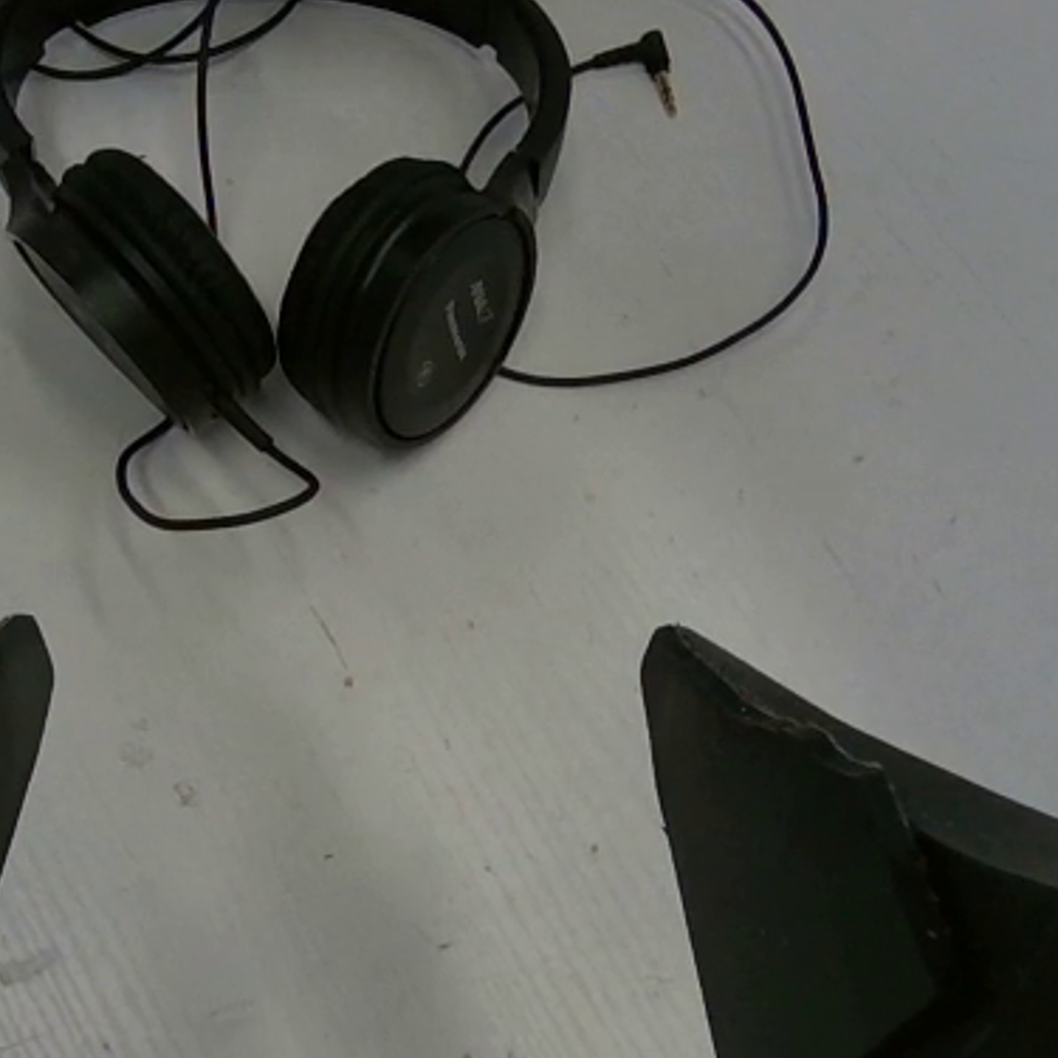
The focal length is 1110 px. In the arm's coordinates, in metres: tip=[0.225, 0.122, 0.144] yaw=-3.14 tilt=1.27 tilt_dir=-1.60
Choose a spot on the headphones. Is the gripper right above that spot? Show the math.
Headphones: at (410, 286)
Going straight down, the gripper lands at: (309, 796)
Gap right in the image ≈ 0.017 m
Gap up in the image ≈ 0.104 m
Image right, in the arm's axes = (cos(yaw), sin(yaw)) = (cos(-3.14), sin(-3.14)) = (-1.000, -0.002)
Image up, in the arm's axes = (-sin(yaw), cos(yaw)) = (0.002, -1.000)
Move = gap right * image right + gap up * image up = 0.017 * (-1.000, -0.002) + 0.104 * (0.002, -1.000) = (-0.017, -0.104) m
Target = tip + move = (0.225, 0.122) + (-0.017, -0.104) = (0.208, 0.018) m
Length of the move = sqrt((-0.017)^2 + (-0.104)^2) = 0.105 m
Lined up (within 0.02 m)? 0.105 >= 0.02, so no
